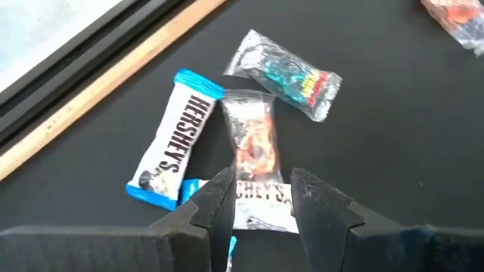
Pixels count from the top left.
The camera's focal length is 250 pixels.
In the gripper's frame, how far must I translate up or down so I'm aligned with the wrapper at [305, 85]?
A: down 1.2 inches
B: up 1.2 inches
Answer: B
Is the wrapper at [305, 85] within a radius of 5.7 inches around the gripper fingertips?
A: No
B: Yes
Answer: B
